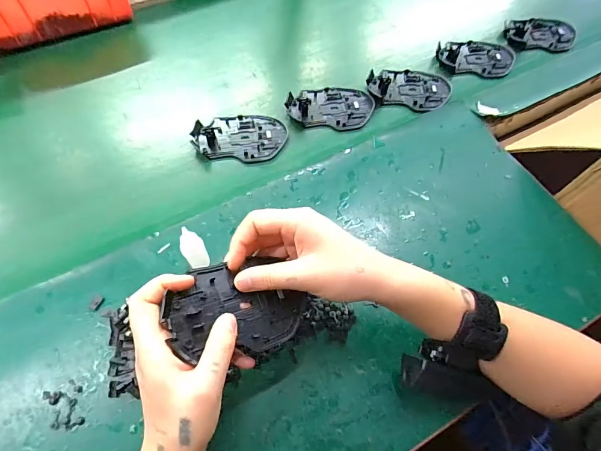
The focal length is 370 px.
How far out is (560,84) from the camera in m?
0.536

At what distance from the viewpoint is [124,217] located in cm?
40.3

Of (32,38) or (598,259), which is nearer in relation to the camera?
(598,259)

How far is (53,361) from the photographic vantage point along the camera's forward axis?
328 millimetres

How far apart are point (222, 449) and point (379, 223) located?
0.270 metres

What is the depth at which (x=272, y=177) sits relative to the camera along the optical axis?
437 millimetres

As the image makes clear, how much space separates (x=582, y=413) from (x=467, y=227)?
0.199 m

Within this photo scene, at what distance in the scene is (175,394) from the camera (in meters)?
0.244

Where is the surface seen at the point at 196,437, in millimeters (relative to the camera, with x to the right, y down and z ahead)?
(-71, 144, 245)

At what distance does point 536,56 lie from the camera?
0.567m

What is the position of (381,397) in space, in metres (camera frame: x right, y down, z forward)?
(0.073, 0.156, 0.333)

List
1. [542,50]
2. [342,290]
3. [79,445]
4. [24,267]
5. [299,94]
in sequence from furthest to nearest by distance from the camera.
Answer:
[542,50], [299,94], [24,267], [79,445], [342,290]

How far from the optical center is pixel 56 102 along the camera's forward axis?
1.589 ft

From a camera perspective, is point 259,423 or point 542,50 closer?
point 259,423

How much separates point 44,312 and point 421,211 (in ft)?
1.332

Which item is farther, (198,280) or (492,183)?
(492,183)

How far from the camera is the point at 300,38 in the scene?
0.589 meters

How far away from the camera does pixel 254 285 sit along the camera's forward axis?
0.287 metres

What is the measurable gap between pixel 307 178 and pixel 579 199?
12.33 inches

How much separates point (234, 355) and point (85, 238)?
22.2cm

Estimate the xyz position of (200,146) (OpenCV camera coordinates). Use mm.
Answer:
(-124, -98, 455)

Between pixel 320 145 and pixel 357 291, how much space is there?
250 mm

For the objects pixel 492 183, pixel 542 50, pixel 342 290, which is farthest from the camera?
pixel 542 50
